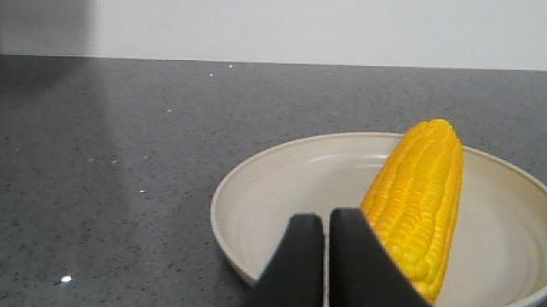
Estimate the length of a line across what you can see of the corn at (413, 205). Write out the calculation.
Physical size ~ 4.8 cm
Edges: (365, 196), (456, 214)
Apparent size = sqrt((456 - 365)**2 + (214 - 196)**2) = 93 px
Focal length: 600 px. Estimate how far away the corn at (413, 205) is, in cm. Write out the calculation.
Depth = focal length * physical size / apparent size = 600 * 4.8 / 93 = 31.0 cm
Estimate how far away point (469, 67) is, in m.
0.669
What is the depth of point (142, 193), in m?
0.391
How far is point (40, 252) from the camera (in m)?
0.325
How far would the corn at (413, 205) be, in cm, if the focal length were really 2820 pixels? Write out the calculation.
Depth = focal length * physical size / apparent size = 2820 * 4.8 / 93 = 145.5 cm
